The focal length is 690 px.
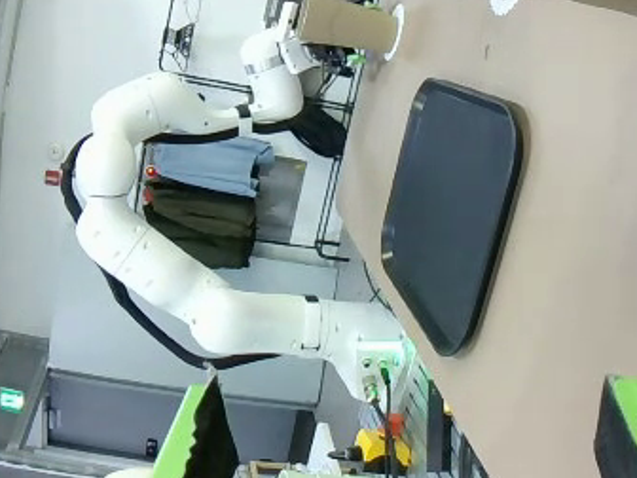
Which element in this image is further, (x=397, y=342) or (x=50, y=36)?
(x=50, y=36)

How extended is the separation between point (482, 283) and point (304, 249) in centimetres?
416.2

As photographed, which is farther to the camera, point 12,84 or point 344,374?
point 12,84

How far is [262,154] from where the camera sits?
4511 millimetres

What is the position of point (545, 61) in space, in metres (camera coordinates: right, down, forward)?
(0.203, -0.160, 0.584)

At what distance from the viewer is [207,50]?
4.322m

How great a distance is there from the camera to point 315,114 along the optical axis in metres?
4.396

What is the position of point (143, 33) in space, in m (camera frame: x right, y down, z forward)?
(-1.169, -1.324, 4.271)

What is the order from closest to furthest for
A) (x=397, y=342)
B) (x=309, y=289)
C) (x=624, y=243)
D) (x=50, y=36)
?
(x=624, y=243) → (x=397, y=342) → (x=50, y=36) → (x=309, y=289)

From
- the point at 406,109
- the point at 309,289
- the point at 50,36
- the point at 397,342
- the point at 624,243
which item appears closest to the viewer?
the point at 624,243

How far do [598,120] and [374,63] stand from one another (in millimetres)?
765

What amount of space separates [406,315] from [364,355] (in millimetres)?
378

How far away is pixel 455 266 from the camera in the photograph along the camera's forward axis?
708mm

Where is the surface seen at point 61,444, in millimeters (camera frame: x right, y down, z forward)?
(-2141, 1693, 5254)

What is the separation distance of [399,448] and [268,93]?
699 millimetres

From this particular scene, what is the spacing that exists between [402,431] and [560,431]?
71.0 cm

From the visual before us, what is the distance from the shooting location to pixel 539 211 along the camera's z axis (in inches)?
22.04

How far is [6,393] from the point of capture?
4659 mm

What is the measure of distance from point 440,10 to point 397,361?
610mm

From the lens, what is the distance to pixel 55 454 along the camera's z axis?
167.03 inches

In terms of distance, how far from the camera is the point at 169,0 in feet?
13.869

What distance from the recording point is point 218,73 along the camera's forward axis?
436.7cm

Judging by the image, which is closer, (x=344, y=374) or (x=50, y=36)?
(x=344, y=374)
